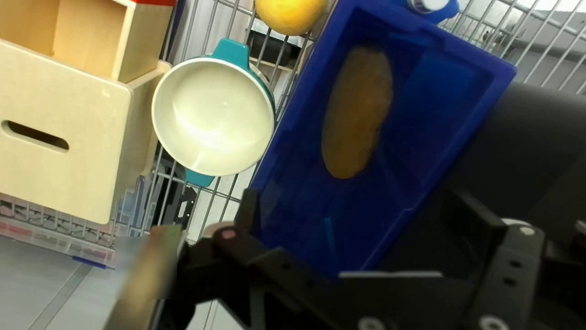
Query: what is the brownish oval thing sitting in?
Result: it's in the blue bin.
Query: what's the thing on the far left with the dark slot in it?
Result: it's a light wooden box or drawer unit with a slot for a handle.
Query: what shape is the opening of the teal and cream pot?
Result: round, like a circle
Query: distance between the spot at [203, 137] and the point near [357, 114] (centimetres)? No need to be exact.
Result: The Euclidean distance from the spot at [203, 137] to the point near [357, 114] measures 19 centimeters.
Query: How far is the spot at [227, 123] from me, looking through this camera (centimetres)? No need to be exact.
Result: The spot at [227, 123] sits 41 centimeters from the camera.
Query: Is the spot at [501, 200] more in the foreground than the point near [357, 114]? Reply YES or NO.
Result: YES.
Query: What's nearer the camera in this picture, the spot at [112, 141] or the spot at [263, 132]?
Result: The nearer to the camera, of the spot at [112, 141] and the spot at [263, 132], is the spot at [112, 141].
